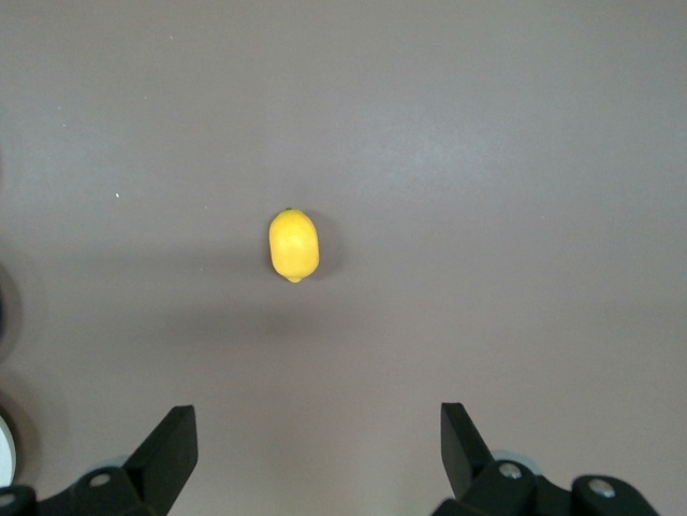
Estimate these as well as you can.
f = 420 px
(1) Does the lemon near (294, 246) sit on the left-hand side of the gripper in this picture?
Solution: Yep.
(2) How far vertically does the lemon near (294, 246) sit from the gripper's forward line, in the gripper's own frame?
Solution: 1.4 inches up.
(3) How far from the camera would you say the lemon near (294, 246) is?
Solution: Around 19.8 inches.
